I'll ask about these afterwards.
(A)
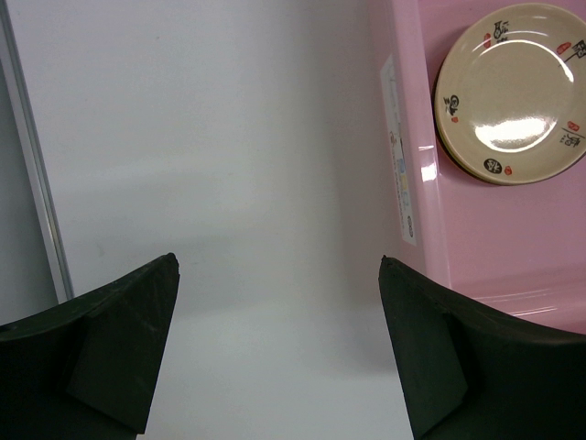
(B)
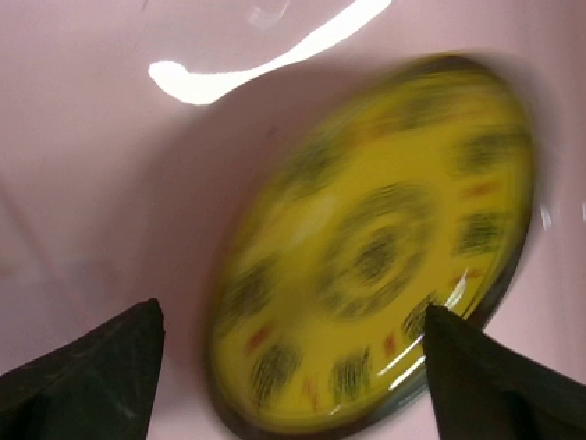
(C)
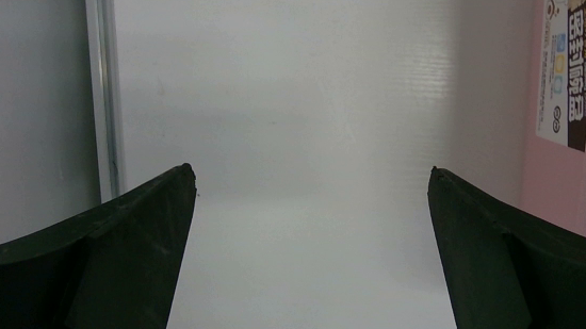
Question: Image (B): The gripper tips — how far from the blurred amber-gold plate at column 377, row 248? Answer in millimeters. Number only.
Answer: 46

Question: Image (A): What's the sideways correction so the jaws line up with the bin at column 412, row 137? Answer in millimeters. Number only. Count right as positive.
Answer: +75

